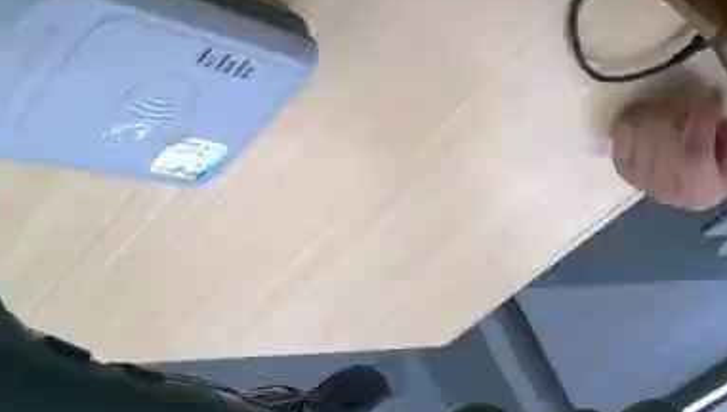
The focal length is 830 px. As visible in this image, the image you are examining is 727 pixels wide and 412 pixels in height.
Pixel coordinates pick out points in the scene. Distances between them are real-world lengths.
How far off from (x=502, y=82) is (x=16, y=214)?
23.0 centimetres

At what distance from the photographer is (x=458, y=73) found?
40.0 centimetres

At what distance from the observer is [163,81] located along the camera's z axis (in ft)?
0.975

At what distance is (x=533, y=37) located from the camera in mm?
396

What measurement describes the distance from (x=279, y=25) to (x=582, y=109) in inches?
8.99

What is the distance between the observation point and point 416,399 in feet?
5.341

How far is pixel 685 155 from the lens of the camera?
1.528 ft

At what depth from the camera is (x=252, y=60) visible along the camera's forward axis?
0.306 m

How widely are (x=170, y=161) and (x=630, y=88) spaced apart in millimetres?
274

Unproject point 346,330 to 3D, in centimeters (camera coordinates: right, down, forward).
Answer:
(-1.1, 9.3, 62.1)

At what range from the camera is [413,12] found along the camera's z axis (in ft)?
1.168

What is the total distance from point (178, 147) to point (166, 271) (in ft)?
0.411

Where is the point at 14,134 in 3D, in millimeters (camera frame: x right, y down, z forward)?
(-113, -23, 292)

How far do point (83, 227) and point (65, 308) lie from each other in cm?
6.8

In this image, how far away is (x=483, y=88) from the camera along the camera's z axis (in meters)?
0.418

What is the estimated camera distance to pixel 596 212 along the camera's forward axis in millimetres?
625

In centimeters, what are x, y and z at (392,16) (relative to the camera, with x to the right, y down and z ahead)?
(1.3, -8.1, 35.5)
